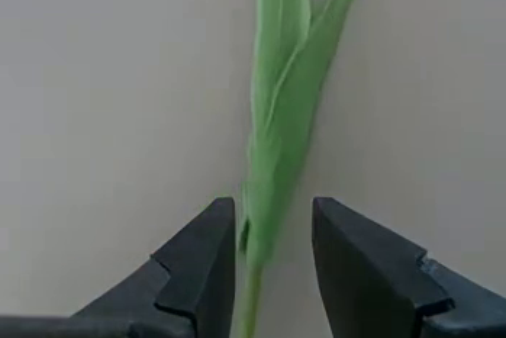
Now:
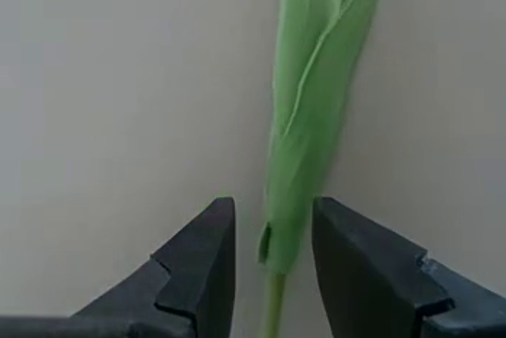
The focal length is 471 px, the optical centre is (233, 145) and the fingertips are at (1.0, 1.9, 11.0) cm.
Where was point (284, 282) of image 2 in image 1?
[261, 273]
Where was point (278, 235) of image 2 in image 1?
[256, 230]
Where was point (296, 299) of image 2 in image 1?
[275, 290]
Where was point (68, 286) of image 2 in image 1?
[76, 281]
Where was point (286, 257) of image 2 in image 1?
[263, 250]
